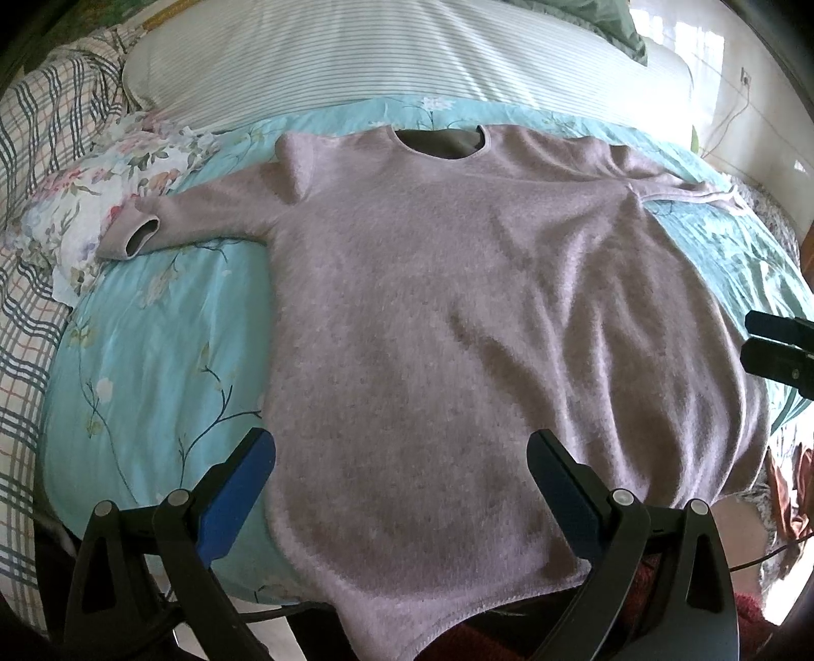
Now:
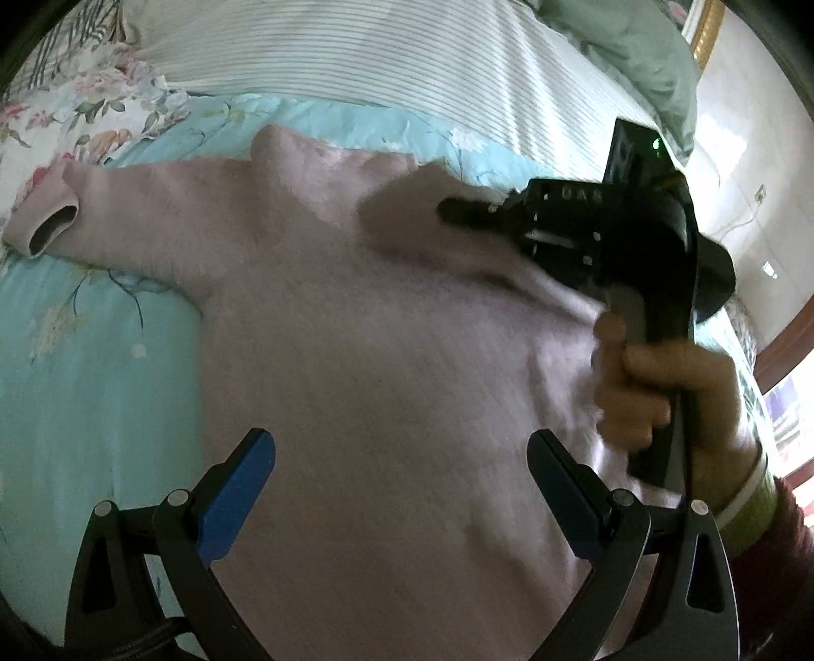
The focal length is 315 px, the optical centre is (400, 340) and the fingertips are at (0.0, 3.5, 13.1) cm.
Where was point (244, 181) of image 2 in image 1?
[278, 173]
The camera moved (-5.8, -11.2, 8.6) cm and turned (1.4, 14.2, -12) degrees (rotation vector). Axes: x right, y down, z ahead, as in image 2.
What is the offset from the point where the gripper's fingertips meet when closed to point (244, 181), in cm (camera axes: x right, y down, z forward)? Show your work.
In image 1: (278, 173)
Lens distortion: too large to triangulate
Depth by eye ≈ 22.6 cm
Right of the camera ≈ -13.7 cm
Down from the camera ≈ -14.0 cm
Offset = (right, down, depth) - fingertips = (-13.7, -14.0, 22.6) - (0.0, 3.5, 13.1) = (-13.7, -17.5, 9.5) cm
Between the fingers? no
